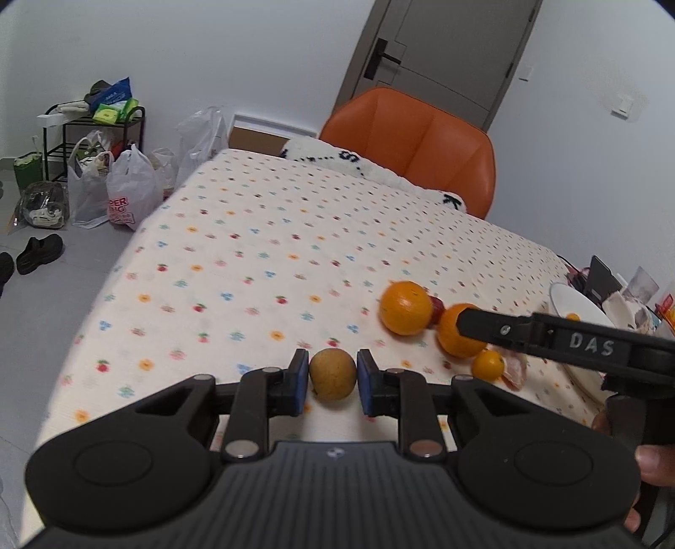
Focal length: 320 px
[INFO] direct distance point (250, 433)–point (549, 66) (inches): 73.8
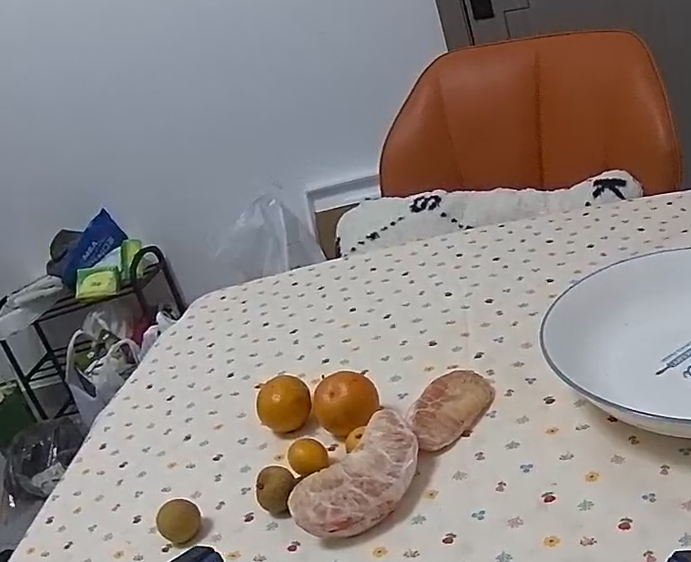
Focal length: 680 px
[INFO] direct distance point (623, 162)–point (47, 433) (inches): 71.2
